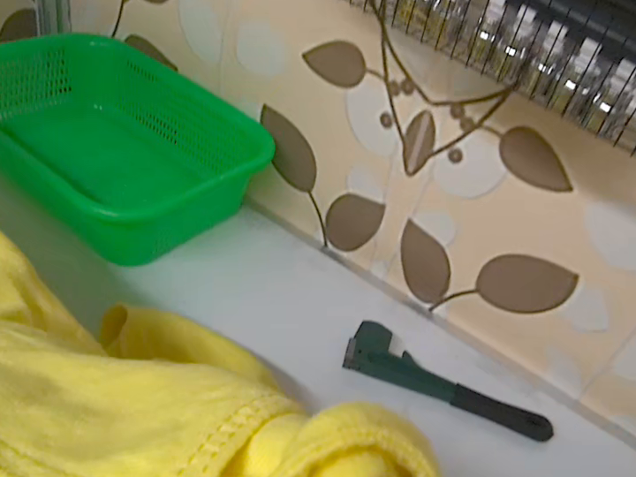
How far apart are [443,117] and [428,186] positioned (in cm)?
7.8

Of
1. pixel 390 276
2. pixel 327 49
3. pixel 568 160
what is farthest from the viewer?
pixel 390 276

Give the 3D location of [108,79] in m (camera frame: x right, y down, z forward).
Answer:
(-0.296, -0.212, 0.870)

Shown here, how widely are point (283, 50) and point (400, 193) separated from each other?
0.692 feet

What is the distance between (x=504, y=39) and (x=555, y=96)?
0.170ft

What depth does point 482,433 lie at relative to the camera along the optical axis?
580mm

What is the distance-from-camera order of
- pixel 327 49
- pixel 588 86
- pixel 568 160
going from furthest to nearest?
1. pixel 327 49
2. pixel 568 160
3. pixel 588 86

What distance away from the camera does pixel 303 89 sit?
0.720 m

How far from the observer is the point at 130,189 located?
76.6 cm

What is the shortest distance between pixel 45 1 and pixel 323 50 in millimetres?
478

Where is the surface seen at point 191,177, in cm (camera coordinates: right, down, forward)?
(-16.6, -7.7, 81.1)

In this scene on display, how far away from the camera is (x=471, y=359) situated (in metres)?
0.657

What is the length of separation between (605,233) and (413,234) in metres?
0.213

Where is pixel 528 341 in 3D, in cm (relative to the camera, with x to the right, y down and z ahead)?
(24.4, 11.1, 66.9)

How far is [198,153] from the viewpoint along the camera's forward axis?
813 mm

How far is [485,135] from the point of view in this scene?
0.609m

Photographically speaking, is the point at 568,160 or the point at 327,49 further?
the point at 327,49

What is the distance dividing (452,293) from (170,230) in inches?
13.12

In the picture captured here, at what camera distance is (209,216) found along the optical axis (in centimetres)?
71.3

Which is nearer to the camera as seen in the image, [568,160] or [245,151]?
[568,160]

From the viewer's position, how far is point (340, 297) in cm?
69.3

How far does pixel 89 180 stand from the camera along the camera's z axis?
2.513ft

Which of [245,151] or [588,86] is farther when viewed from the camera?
[245,151]
